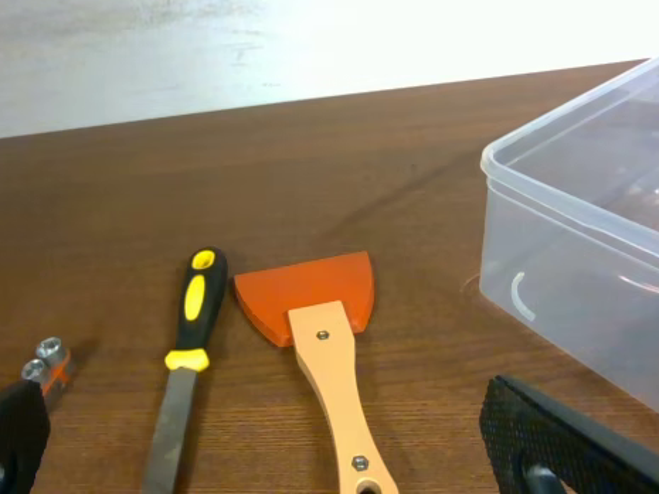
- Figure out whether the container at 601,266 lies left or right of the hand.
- The container at 601,266? right.
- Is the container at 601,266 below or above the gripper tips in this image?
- The container at 601,266 appears above the gripper tips in the image.
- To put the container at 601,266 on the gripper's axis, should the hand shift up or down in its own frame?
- Go down.
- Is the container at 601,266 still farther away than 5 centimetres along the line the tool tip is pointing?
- yes
